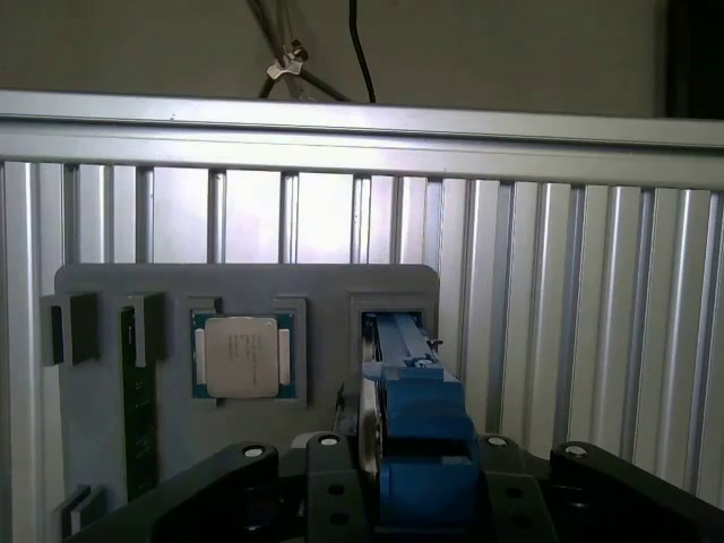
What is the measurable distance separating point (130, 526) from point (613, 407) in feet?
0.859

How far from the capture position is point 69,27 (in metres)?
1.032

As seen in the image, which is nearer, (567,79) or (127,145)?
(127,145)

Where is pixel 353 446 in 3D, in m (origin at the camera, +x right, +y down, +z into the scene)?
(-0.002, 0.044, 0.116)

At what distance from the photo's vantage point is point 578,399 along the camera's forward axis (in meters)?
0.257

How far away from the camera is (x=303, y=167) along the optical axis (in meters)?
0.247

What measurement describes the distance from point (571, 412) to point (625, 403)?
0.033 m

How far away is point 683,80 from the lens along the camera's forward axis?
3.312ft

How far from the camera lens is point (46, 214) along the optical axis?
245 mm

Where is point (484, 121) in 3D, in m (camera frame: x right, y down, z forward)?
(0.068, -0.086, 0.246)

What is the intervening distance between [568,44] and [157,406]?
119.8 cm

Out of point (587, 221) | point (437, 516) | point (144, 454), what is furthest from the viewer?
point (587, 221)

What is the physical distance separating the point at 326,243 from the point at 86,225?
133 millimetres

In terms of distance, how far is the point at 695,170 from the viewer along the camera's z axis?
253mm

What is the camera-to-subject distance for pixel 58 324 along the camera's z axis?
0.735 feet

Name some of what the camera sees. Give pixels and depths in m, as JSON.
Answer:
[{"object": "memory stick", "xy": [138, 396], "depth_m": 0.229}]

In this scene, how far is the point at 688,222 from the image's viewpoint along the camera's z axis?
256 millimetres
